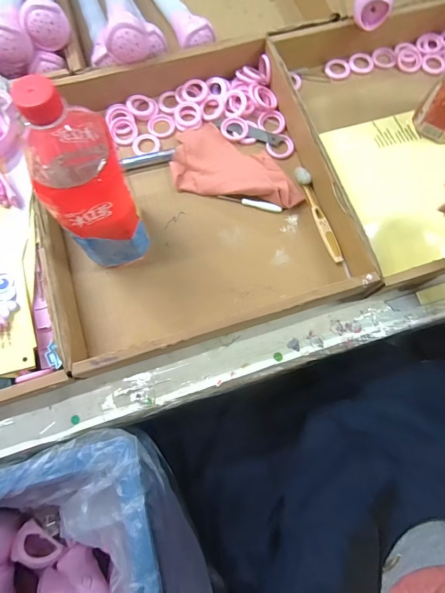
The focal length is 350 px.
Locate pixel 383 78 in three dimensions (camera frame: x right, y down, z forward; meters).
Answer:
(0.242, -0.330, 0.528)

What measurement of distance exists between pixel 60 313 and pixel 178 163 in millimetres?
245

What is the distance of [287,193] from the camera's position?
43.6cm

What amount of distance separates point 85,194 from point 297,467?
40.2 centimetres

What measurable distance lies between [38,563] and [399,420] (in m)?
0.516

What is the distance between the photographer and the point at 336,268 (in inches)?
17.40

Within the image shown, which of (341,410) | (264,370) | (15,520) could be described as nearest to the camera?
(264,370)

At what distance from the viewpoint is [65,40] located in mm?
457

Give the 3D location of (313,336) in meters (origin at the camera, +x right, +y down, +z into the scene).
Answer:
(0.110, 0.048, 0.422)

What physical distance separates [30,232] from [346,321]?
39.3 cm

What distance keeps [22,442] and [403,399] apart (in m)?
0.437

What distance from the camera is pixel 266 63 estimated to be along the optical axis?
1.629 ft

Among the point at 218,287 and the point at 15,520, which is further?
the point at 15,520

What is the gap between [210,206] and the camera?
459mm

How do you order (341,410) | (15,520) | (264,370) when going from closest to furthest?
(264,370) < (341,410) < (15,520)

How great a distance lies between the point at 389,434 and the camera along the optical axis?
15.30 inches

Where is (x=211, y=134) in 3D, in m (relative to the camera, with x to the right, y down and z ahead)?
(-0.014, -0.222, 0.480)

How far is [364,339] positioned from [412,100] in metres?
0.364

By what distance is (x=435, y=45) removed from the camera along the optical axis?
1.771 ft

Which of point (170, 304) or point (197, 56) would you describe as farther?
point (197, 56)

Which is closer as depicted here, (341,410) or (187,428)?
(341,410)

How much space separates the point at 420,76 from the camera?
527 millimetres

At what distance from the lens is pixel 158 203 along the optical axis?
0.461 m
